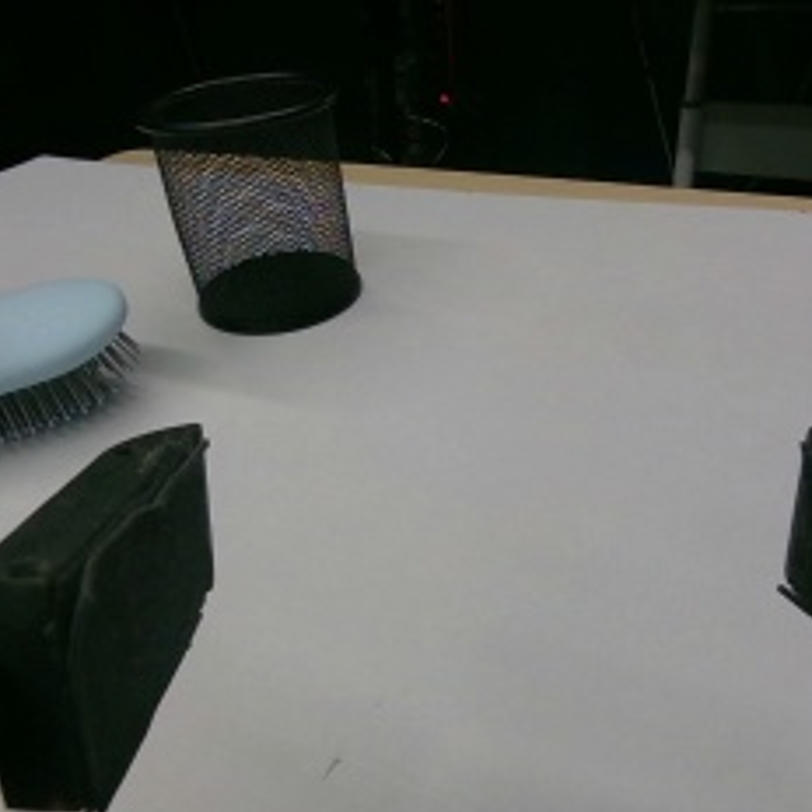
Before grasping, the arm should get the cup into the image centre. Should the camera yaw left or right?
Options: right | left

left

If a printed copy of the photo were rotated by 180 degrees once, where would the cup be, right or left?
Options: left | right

right

